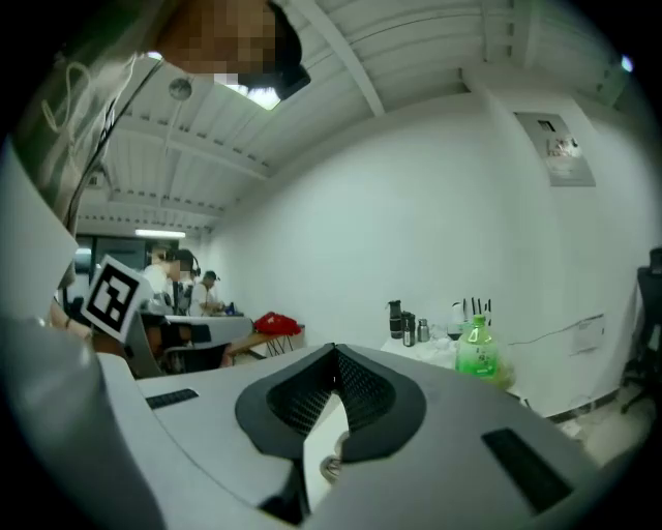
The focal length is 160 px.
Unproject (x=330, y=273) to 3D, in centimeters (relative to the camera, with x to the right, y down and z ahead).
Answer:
(-5.5, 7.5, 141.0)

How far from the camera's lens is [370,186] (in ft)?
3.944

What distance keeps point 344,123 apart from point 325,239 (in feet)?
4.346

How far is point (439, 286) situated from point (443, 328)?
0.948 ft

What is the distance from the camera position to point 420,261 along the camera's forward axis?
1004 mm

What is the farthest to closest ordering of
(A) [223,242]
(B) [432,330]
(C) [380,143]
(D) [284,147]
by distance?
(A) [223,242] > (D) [284,147] > (C) [380,143] > (B) [432,330]

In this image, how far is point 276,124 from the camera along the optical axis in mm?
1326

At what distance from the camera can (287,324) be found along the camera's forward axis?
58.54 inches

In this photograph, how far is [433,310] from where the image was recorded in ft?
3.093

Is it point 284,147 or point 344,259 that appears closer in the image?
point 344,259

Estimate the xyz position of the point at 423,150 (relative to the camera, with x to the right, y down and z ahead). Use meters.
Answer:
(0.676, -0.895, 0.958)

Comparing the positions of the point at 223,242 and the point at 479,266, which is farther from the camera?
the point at 223,242

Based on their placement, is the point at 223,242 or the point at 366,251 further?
the point at 223,242

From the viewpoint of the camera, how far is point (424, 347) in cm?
73.8

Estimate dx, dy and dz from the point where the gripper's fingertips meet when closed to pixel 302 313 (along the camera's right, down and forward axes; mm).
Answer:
(-354, 452, 1491)

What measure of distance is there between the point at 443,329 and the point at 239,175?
318.1 centimetres

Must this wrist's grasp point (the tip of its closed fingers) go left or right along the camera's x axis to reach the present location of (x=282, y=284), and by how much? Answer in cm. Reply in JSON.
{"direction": "left", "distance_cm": 62.4}

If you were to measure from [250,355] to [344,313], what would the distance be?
2.080m

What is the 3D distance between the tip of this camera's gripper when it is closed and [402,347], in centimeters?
89.3

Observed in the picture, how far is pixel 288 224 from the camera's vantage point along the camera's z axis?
5.725 feet

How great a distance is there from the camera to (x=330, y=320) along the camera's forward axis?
140.2cm

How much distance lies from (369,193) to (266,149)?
5.168ft

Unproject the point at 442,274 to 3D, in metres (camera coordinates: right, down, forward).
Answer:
(0.703, 0.061, 0.923)

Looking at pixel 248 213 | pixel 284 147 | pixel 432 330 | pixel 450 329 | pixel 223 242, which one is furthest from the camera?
pixel 223 242

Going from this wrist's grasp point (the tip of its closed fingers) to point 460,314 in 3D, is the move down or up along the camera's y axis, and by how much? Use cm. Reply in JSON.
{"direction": "down", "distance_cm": 22.5}

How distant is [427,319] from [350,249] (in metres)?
0.799

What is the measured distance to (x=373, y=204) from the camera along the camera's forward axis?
46.80 inches
